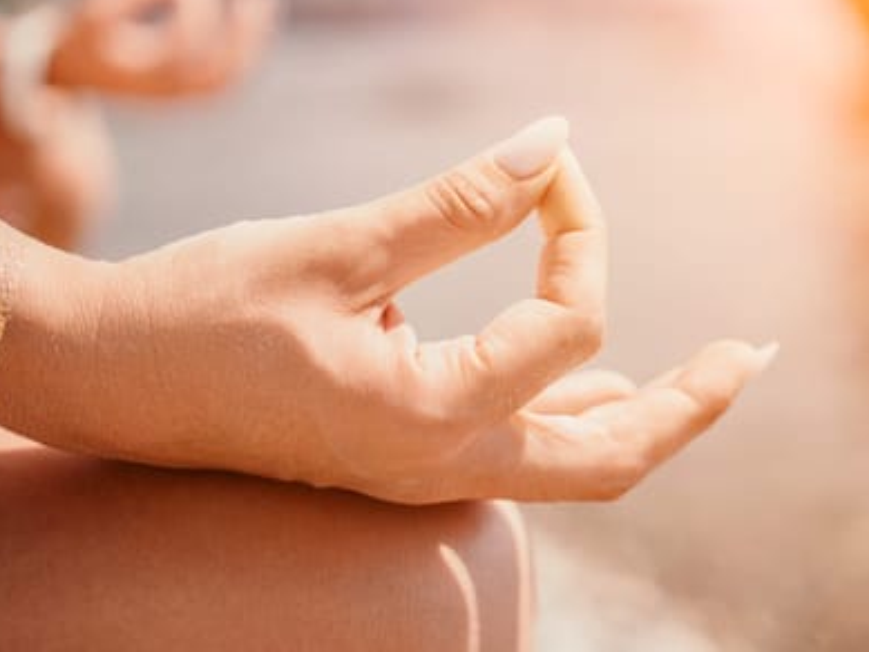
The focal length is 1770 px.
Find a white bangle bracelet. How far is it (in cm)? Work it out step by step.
Location: (25, 68)
Opposite edges: (10, 132), (41, 7)
Apparent size = sqrt((41 - 10)**2 + (132 - 7)**2) = 129 px
Real size ~ 6.5 cm
Distance from the camera = focal length * real size / apparent size = 1770 * 6.5 / 129 = 89.2 cm
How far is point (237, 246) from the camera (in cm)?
45.6
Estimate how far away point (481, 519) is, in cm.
49.7
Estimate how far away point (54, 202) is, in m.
0.949
